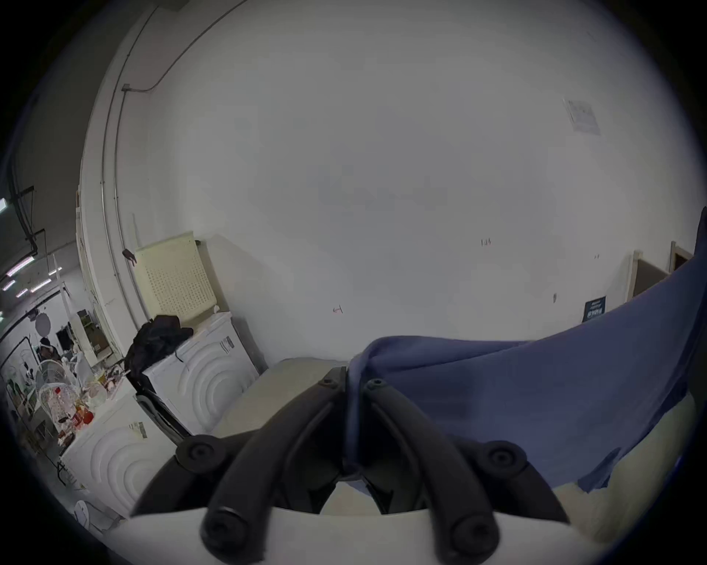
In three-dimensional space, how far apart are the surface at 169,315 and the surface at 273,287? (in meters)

About 0.568 metres apart.

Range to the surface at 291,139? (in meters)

Approximately 0.687 metres.

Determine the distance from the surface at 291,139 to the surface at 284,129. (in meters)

It's about 0.062 metres.

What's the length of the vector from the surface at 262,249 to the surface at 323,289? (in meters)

It's about 0.350 metres.

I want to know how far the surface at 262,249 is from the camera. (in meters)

I'd estimate 0.916 metres.

